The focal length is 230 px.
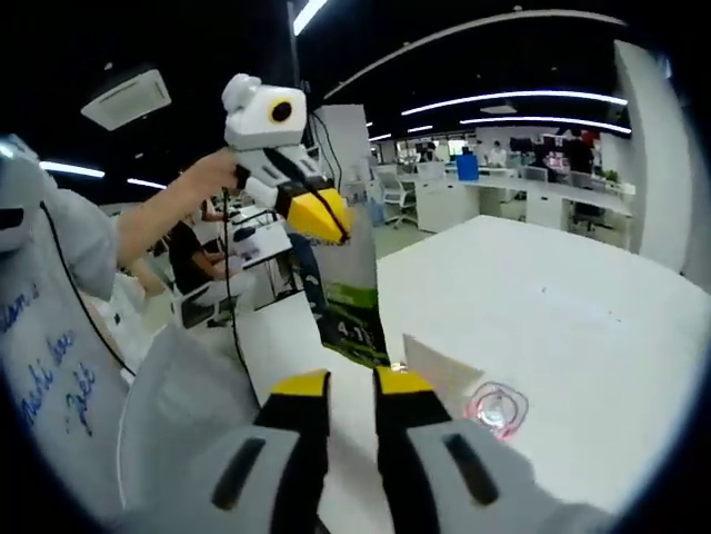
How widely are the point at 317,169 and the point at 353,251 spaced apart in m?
0.10

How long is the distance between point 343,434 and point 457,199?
2.71 meters

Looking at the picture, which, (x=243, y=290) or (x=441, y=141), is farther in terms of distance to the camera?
(x=441, y=141)

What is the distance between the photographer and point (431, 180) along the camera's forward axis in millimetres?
2736

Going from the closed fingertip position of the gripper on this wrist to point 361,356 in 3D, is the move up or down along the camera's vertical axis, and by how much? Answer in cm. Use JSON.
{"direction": "down", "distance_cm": 3.9}

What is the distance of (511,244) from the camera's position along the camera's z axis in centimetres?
67.0

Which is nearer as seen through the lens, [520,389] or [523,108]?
[520,389]

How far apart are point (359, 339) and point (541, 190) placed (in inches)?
96.47

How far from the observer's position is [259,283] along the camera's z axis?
5.097 feet

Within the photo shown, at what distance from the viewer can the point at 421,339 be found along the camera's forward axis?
386 millimetres

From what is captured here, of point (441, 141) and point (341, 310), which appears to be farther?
point (441, 141)

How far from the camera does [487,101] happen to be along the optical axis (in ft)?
11.66

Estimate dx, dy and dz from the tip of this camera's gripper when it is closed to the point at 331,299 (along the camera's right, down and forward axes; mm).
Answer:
(-33, -23, 94)

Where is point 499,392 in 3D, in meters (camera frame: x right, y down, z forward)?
(0.202, 0.176, 0.243)

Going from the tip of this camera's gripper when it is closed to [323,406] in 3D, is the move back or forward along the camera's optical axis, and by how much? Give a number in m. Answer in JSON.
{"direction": "back", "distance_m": 0.051}

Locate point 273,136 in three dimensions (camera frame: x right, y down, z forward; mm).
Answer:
(-79, -128, 196)

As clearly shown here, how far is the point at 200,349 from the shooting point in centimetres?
28.8

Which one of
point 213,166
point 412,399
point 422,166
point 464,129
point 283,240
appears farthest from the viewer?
point 464,129

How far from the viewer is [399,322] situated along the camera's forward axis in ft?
1.46

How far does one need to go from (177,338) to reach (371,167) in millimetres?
3884

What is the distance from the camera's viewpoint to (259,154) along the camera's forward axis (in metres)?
0.20

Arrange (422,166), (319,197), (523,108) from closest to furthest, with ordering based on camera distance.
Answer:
(319,197) < (422,166) < (523,108)

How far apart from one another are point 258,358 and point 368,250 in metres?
0.36

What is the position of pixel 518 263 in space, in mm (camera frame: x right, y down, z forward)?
(474, -7, 553)

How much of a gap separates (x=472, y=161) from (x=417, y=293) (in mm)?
2651

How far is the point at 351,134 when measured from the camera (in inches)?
162.35

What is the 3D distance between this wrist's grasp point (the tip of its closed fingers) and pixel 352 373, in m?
0.25
